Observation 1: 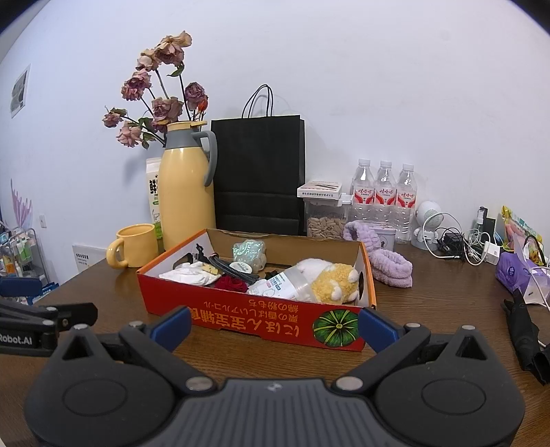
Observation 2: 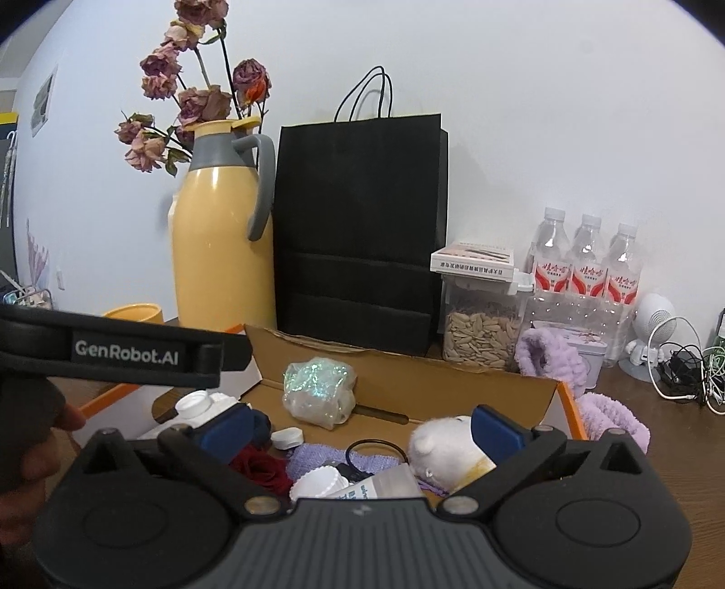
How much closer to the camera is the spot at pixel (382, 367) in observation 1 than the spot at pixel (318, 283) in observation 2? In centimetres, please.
44

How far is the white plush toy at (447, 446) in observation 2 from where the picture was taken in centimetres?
22

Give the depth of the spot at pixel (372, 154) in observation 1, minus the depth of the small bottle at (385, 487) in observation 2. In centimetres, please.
50

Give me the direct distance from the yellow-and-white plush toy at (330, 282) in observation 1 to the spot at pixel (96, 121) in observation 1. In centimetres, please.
116

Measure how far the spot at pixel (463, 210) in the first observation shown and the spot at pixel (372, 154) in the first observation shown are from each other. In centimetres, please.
35

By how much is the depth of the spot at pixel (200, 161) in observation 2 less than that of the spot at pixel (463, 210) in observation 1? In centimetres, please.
29

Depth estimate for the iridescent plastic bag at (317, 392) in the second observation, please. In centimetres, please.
29

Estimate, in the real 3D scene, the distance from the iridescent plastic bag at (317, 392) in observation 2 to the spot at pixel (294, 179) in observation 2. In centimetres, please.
35

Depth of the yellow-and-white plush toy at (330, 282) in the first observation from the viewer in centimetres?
36

